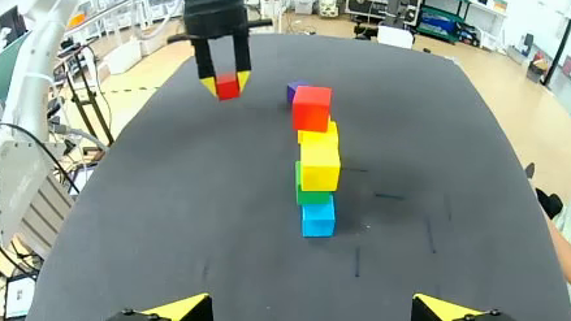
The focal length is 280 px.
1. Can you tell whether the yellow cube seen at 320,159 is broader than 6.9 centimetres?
no
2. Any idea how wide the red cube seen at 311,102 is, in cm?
3.1 centimetres
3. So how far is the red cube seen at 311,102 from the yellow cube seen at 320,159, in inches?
1.9 inches
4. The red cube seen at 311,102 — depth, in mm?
216 millimetres
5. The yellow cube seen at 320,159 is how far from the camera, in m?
0.216 metres
